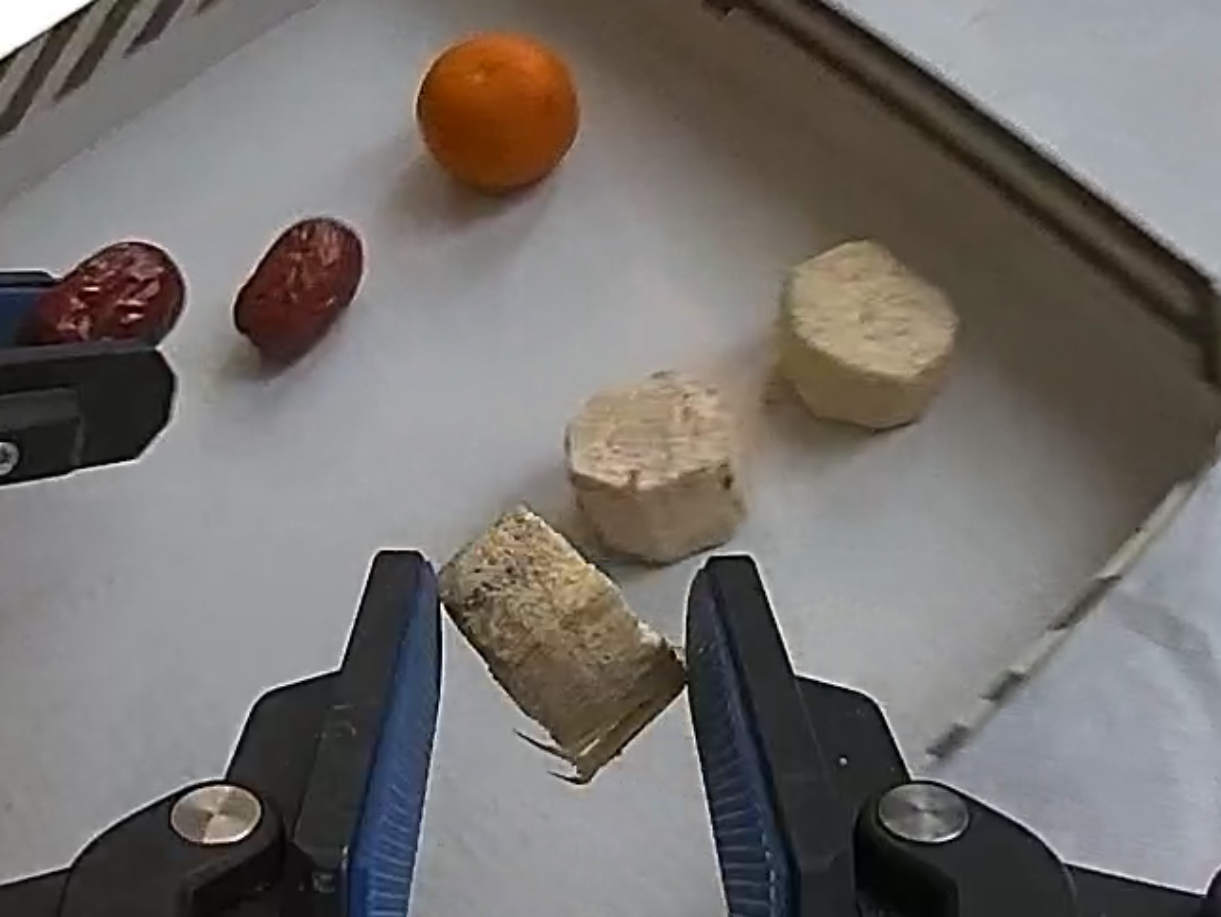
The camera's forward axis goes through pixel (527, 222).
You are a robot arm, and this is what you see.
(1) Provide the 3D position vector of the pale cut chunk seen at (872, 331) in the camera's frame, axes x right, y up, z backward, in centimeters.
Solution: (5.5, -0.6, -18.6)
